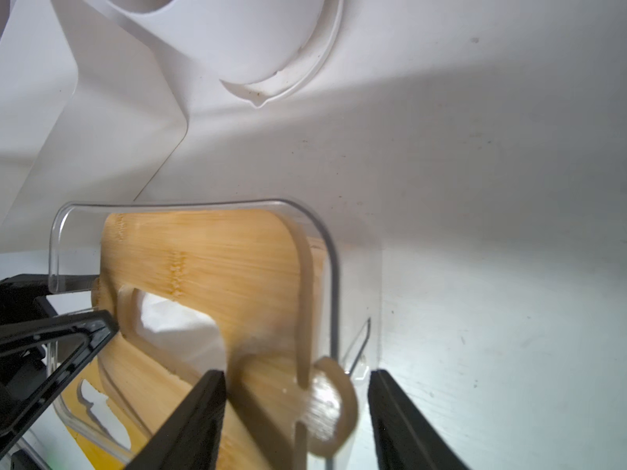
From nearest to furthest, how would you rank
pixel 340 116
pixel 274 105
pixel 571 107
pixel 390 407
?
pixel 390 407 → pixel 571 107 → pixel 340 116 → pixel 274 105

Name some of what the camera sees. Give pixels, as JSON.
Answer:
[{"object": "tissue", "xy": [179, 329]}]

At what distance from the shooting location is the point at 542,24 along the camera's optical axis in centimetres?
15.3

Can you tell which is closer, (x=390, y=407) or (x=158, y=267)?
(x=390, y=407)

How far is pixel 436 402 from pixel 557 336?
0.07 meters

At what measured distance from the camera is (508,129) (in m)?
0.16

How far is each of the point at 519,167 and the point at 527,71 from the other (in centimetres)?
5.0

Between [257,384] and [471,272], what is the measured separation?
0.454 ft

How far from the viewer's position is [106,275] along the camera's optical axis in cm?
14.7

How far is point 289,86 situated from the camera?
20.6 cm

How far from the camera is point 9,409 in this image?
11.7 cm

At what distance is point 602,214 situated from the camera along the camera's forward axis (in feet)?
0.47

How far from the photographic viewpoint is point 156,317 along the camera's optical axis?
0.444 ft

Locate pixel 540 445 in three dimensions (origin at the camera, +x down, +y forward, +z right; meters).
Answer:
(0.106, 0.153, 0.122)

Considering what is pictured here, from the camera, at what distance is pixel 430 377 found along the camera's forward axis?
172 millimetres

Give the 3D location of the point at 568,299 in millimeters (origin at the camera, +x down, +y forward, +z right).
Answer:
(32, 149, 133)

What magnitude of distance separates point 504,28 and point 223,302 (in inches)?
8.11

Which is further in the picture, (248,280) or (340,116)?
(340,116)
